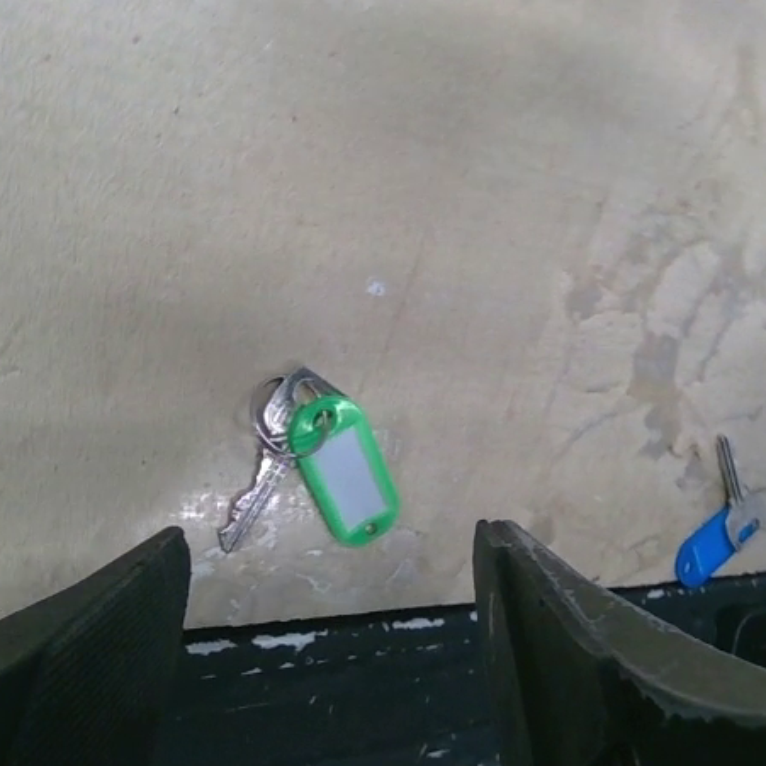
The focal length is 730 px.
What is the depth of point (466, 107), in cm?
20.7
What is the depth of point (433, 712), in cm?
23.8
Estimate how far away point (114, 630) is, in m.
0.10
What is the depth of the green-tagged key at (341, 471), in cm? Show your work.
Actual size ≈ 2.2 cm
Endpoints: (308, 486), (380, 454)
Apparent size = √((380 - 308)² + (486 - 454)²) = 79 px
Distance = focal length × actual size / apparent size = 730 × 2.2 / 79 = 20.3 cm
